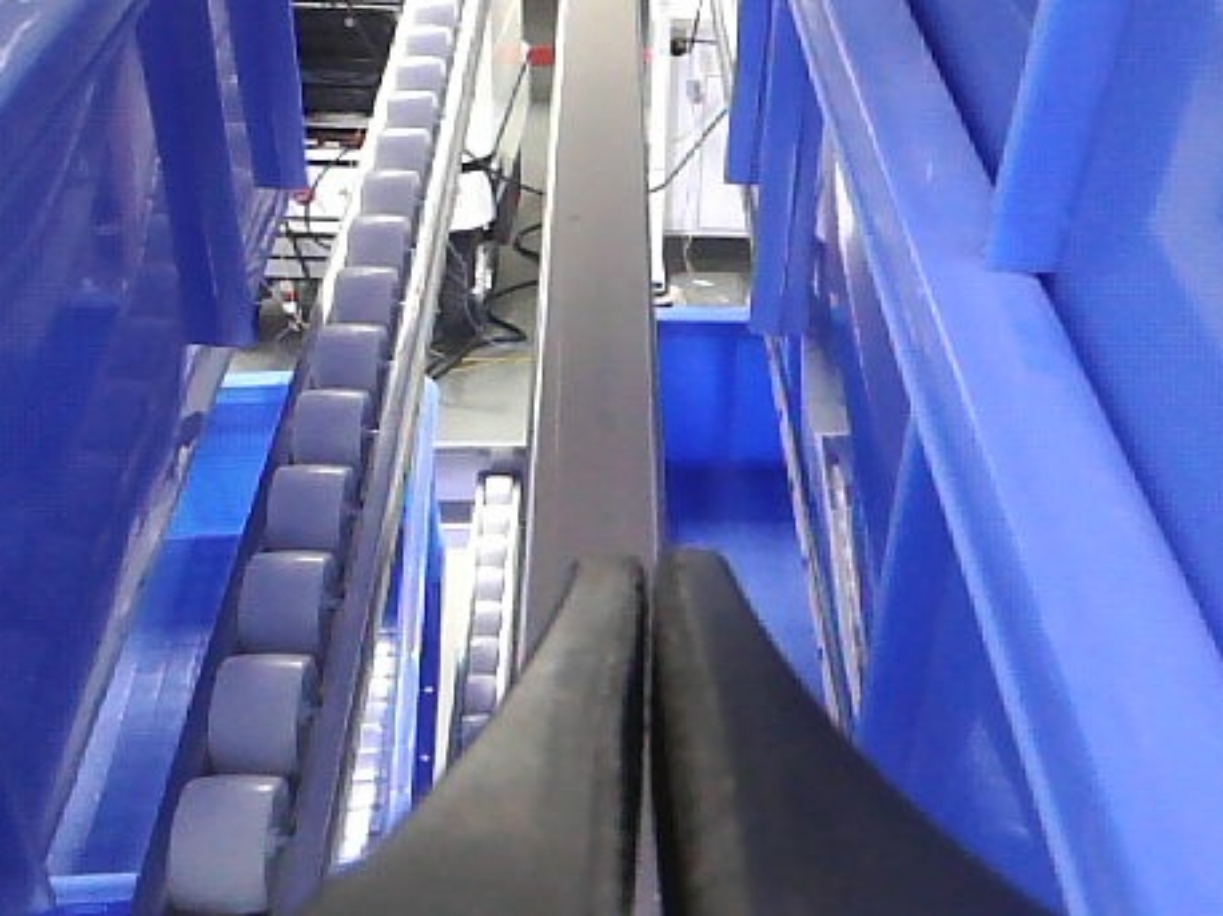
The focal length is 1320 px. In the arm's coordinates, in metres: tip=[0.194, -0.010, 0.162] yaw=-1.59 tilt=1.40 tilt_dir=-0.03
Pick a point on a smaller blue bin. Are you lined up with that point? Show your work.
Smaller blue bin: at (46, 142)
Where the gripper would land if it went straight down: (643, 648)
Gap right in the picture ≈ -0.108 m
Gap up in the picture ≈ 0.141 m
Picture right, in the arm's axes = (cos(yaw), sin(yaw)) = (cos(-1.59), sin(-1.59)) = (-0.019, -1.000)
Picture up, in the arm's axes = (-sin(yaw), cos(yaw)) = (1.000, -0.019)
Move = gap right × picture right + gap up × picture up = -0.108 × (-0.019, -1.000) + 0.141 × (1.000, -0.019) = (0.143, 0.105) m
New position = tip + move = (0.194, -0.010) + (0.143, 0.105) = (0.337, 0.095) m
Length of the move = √(0.143² + 0.105²) = 0.177 m
Lined up (within 0.02 m)? 0.177 ≥ 0.02, so no
